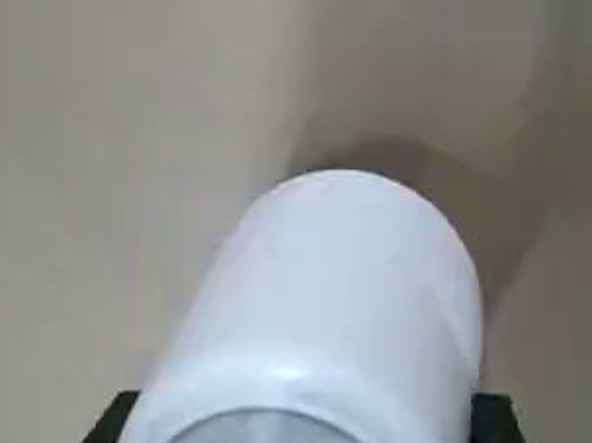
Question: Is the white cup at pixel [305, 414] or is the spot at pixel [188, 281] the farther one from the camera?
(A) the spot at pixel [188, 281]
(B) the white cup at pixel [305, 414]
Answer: A

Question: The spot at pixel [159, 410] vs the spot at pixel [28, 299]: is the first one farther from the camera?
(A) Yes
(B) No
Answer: B

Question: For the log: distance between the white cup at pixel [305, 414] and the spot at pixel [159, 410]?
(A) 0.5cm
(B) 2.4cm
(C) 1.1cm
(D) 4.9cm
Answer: B

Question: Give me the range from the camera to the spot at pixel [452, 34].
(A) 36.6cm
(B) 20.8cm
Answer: B

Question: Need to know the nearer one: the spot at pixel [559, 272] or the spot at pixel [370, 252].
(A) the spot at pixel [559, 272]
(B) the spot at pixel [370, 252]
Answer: B

